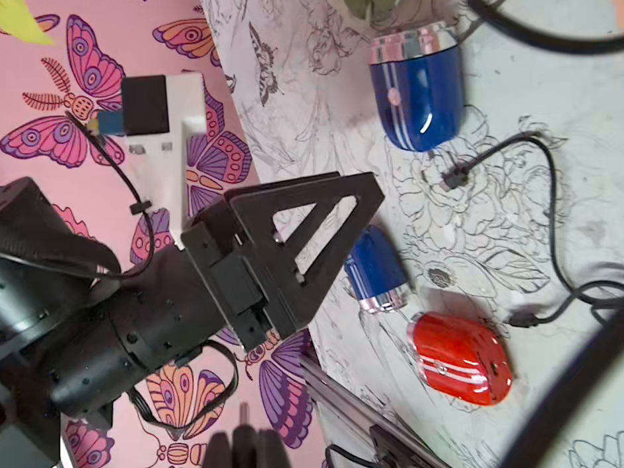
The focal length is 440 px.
- camera-to-point column 306, row 4 distance: 14.8 in.
- real distance point column 444, row 76 to point column 267, row 460: 8.8 in.
- point column 621, row 250 distance from lens: 9.2 in.
- real distance point column 101, row 406 to point column 306, row 4: 12.9 in.
- measured depth of point column 267, row 460: 3.4 in.
- depth of point column 101, row 406: 9.9 in.
- point column 543, row 282 camera range: 11.0 in.
